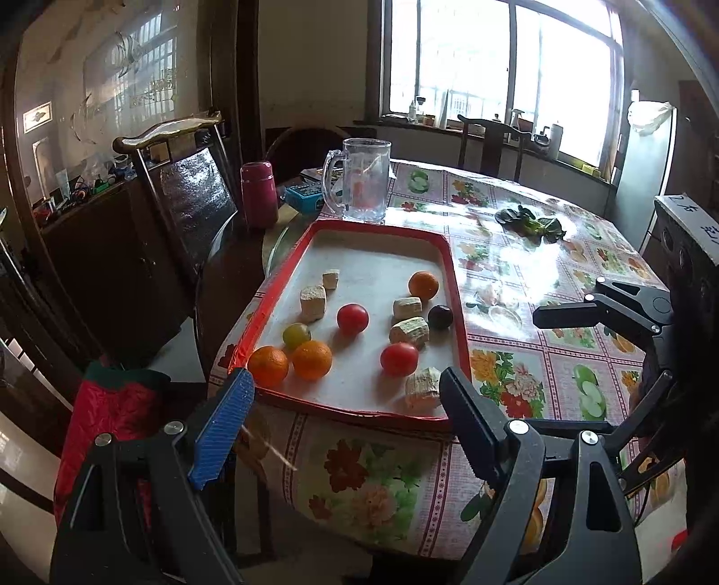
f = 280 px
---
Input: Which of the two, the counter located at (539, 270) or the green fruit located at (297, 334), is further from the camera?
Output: the counter
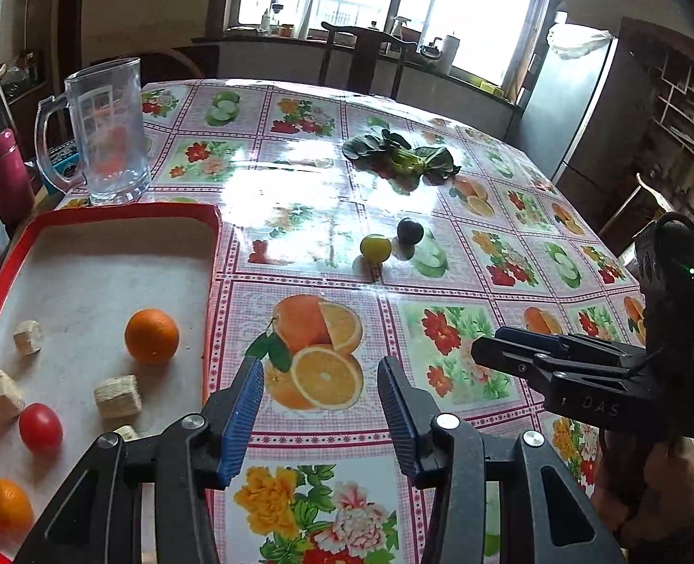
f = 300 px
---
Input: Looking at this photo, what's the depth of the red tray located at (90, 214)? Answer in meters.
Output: 0.194 m
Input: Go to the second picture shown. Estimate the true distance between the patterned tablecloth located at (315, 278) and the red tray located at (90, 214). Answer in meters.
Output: 0.218 m
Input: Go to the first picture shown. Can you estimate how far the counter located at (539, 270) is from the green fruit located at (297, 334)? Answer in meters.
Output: 0.413 m
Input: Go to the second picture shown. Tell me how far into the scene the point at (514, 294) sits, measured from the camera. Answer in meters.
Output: 0.298 m
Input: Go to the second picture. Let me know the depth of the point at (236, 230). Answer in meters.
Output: 0.258 m
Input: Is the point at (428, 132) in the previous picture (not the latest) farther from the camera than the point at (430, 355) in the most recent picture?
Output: yep
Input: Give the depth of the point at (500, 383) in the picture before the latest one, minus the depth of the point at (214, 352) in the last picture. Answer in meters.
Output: 0.055 m
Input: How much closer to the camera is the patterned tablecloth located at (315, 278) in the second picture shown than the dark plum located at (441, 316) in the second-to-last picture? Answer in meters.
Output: 0.039 m
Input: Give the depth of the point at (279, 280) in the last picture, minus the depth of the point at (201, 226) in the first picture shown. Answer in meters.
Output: -0.433 m
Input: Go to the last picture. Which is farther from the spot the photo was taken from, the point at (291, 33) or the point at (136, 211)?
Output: the point at (291, 33)
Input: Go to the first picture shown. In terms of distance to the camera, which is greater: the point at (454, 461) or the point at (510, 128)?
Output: the point at (510, 128)
